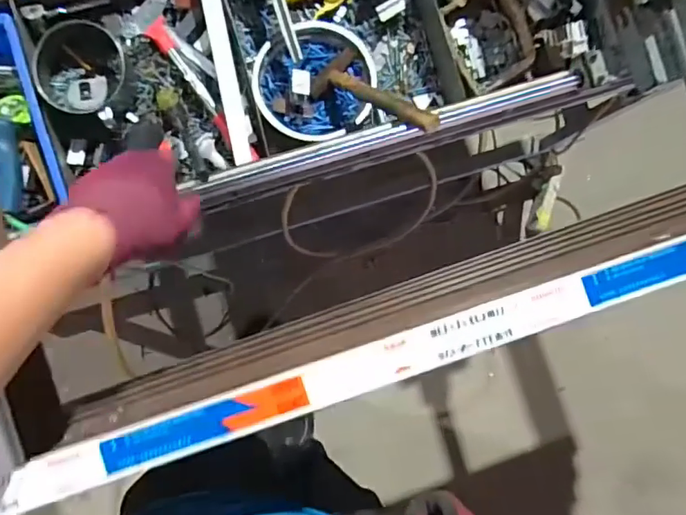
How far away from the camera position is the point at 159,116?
35.29 inches

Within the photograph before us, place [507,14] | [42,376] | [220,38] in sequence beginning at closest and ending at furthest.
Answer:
[42,376], [220,38], [507,14]

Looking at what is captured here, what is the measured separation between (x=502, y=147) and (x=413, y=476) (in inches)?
35.71

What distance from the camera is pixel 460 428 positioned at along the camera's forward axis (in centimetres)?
143.8

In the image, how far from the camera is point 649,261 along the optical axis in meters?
0.423

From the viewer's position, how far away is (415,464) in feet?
4.615

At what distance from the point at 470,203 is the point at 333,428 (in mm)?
729

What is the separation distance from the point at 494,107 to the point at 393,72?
0.266m

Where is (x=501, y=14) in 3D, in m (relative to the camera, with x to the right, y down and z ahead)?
(0.278, -0.428, 0.954)

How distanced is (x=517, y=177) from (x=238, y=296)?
0.842 meters

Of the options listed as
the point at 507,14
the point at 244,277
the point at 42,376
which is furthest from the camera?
the point at 244,277

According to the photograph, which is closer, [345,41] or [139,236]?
[139,236]

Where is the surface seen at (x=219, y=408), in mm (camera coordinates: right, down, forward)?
(-91, 112, 381)

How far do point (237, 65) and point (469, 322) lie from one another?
67.3 cm

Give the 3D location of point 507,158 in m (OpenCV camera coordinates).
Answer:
(0.444, -0.268, 1.473)

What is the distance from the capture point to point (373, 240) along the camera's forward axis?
1.387 m

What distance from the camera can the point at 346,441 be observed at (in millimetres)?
1394

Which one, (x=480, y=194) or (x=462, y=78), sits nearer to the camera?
(x=462, y=78)

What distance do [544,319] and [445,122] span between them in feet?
1.448

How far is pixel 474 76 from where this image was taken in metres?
0.947

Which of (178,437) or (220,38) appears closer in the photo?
(178,437)

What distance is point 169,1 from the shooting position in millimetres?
906

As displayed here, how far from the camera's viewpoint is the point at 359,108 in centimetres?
92.8
